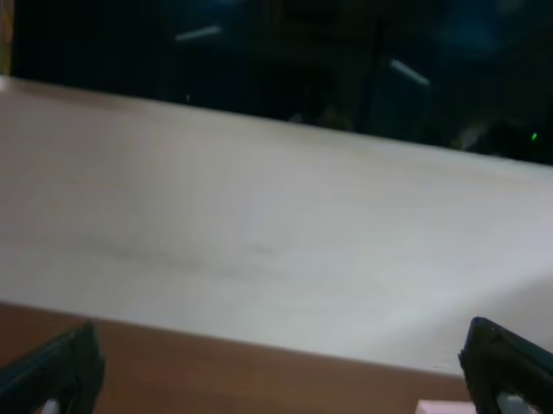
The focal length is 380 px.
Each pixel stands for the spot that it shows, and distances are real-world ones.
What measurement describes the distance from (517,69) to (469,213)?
271mm

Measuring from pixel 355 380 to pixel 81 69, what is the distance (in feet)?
2.326

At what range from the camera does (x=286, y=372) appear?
0.588 metres

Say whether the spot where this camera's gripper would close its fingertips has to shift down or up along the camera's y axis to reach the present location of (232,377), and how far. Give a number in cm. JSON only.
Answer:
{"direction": "down", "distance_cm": 21.8}

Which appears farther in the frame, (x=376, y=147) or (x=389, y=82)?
(x=389, y=82)

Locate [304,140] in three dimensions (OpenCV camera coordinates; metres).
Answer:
(0.046, -0.106, 0.601)

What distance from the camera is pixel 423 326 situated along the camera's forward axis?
64.3cm

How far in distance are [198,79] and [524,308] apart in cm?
69.3

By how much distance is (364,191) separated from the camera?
61.3cm

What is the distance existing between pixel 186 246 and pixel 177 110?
224mm

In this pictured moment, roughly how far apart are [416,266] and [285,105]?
360 millimetres

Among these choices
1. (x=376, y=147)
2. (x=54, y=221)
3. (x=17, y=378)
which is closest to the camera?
(x=17, y=378)

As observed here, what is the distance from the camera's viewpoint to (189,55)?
2.152 ft

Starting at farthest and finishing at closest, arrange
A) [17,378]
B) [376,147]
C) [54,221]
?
[54,221] → [376,147] → [17,378]

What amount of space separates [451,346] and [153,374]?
49.4 cm

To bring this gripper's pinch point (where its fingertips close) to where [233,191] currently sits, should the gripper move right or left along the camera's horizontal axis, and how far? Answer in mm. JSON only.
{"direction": "left", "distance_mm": 72}

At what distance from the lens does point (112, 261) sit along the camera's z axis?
645 millimetres

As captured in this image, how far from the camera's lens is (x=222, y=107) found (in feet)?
2.182

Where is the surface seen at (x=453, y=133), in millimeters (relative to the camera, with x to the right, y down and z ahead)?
(315, -130, 654)

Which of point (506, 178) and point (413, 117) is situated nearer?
point (506, 178)

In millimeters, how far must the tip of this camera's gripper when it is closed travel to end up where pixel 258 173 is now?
526

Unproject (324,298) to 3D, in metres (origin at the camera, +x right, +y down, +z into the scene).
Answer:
(0.083, 0.158, 0.644)

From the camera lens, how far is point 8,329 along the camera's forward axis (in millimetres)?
580

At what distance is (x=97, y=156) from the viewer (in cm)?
62.0

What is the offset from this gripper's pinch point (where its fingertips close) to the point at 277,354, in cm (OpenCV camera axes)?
(0.0, 21.8, 54.1)

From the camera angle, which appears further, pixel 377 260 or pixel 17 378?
pixel 377 260

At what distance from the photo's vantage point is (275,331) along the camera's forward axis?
0.656 m
